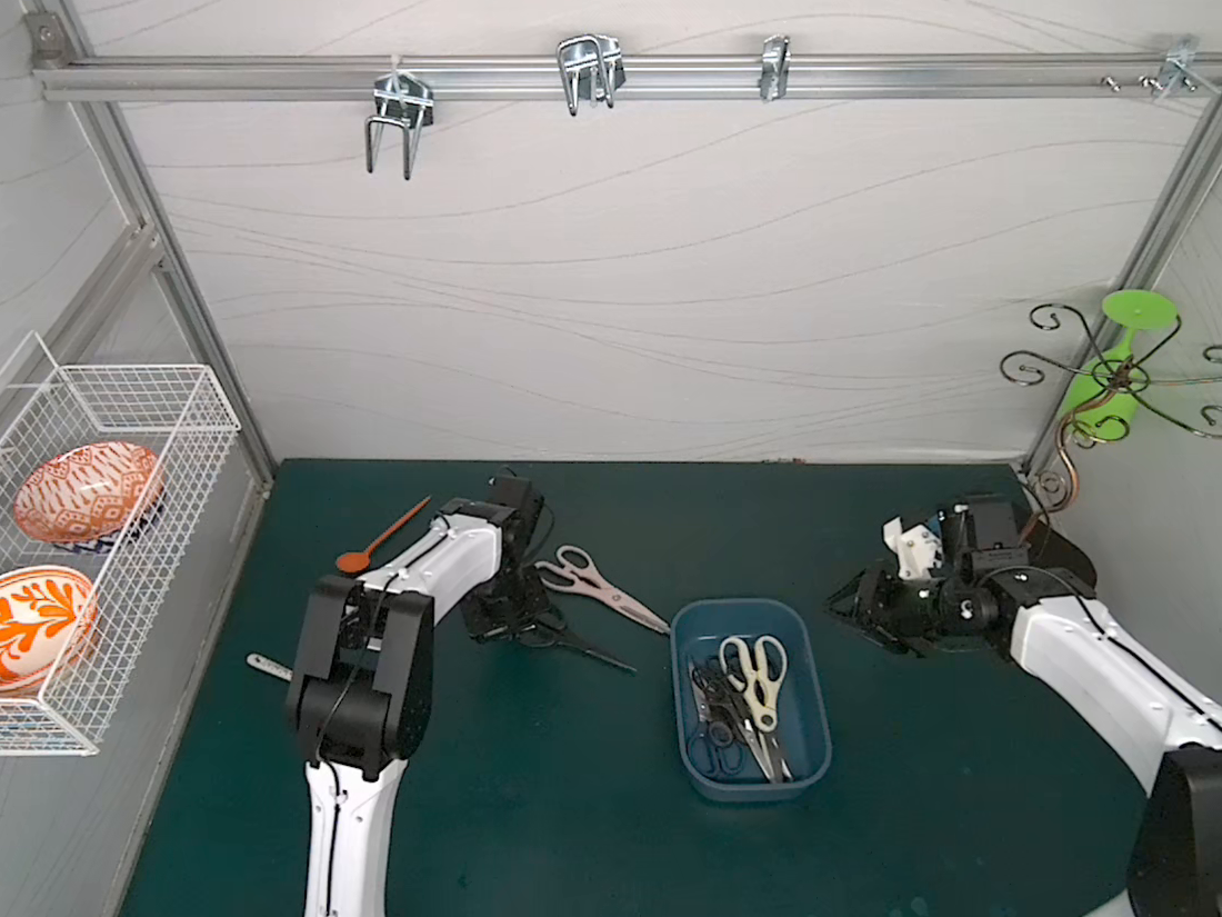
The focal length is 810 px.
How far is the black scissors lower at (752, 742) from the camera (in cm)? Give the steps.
Edges: (729, 702), (775, 783)
Physical size ≈ 10.1 cm
Size in the image = √((775 − 729)² + (783 − 702)²) = 93 px
Depth = focal length × physical size ÷ size in the image = 810 × 10.1 ÷ 93 = 88.0 cm
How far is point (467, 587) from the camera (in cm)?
73.5
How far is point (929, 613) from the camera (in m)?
0.763
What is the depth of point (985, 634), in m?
0.676
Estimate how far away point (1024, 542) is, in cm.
110.9
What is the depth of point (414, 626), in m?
0.594
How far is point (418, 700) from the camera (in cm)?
61.3
